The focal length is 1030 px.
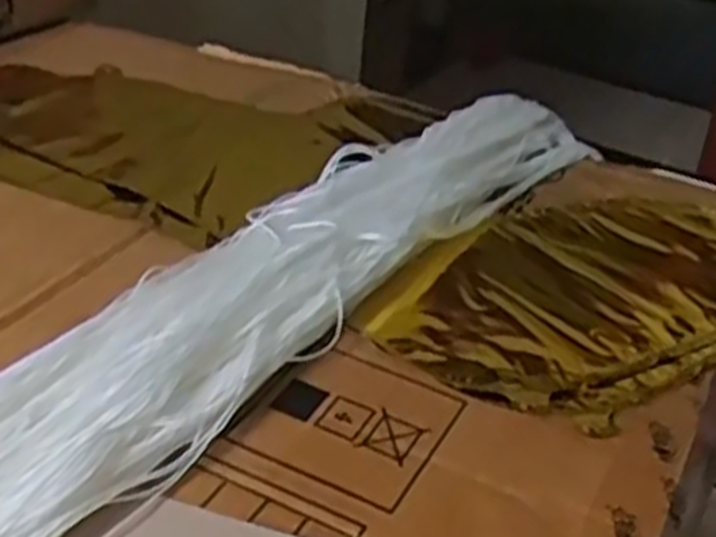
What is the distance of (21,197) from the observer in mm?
478

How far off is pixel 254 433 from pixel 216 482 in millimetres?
26

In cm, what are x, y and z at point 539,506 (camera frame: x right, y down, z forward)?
(6.0, 7.9, 33.8)

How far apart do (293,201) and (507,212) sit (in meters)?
0.123

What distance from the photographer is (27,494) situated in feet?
0.970

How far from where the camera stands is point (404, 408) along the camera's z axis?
37.0 centimetres

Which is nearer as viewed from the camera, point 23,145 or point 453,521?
point 453,521

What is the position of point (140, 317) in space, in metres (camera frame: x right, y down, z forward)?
(-0.075, 0.017, 0.361)

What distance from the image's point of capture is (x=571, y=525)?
0.332 metres

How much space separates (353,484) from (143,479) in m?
0.067

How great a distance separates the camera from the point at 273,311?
0.385 m

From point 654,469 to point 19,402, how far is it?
8.42 inches

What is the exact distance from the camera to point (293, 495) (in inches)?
13.04

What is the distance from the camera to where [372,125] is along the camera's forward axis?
57.3 centimetres

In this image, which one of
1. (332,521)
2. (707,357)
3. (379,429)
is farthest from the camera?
(707,357)

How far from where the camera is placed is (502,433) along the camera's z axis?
14.19 inches

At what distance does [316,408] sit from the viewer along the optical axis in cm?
36.9

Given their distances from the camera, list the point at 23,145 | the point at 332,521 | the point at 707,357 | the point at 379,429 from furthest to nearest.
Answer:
the point at 23,145
the point at 707,357
the point at 379,429
the point at 332,521

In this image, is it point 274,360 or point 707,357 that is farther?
point 707,357

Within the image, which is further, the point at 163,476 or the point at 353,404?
the point at 353,404

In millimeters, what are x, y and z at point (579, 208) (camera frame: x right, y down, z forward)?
(114, -31, 522)

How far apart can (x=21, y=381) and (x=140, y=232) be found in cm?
13.4

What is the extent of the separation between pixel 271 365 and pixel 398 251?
0.091 metres
